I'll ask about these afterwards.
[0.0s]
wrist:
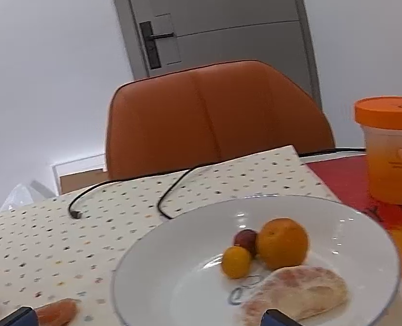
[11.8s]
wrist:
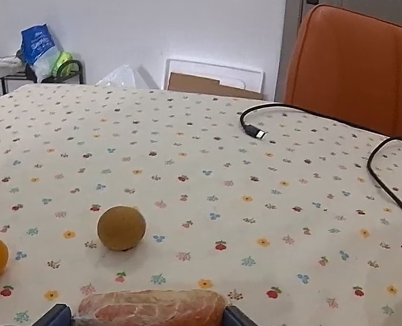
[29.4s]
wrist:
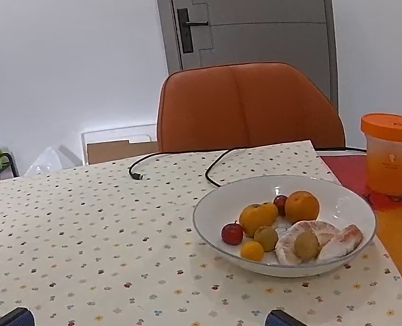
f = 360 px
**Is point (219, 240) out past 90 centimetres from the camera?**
No

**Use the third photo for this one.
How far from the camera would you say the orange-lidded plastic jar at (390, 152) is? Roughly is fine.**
Depth: 48 centimetres.

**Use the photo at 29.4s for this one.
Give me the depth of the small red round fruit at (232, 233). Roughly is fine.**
I'd estimate 39 centimetres.

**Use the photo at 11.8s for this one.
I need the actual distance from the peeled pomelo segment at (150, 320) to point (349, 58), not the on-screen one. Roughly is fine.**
I'd say 53 centimetres.

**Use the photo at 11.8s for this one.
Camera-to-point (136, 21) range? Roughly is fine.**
About 167 centimetres.

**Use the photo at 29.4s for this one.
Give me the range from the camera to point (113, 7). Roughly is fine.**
Looks like 173 centimetres.

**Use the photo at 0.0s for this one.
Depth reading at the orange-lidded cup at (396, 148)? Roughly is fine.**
35 centimetres.

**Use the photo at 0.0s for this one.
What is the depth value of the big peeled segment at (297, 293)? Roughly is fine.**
23 centimetres, roughly.

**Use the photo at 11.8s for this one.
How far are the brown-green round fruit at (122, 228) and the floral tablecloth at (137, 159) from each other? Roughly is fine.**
Close to 12 centimetres.

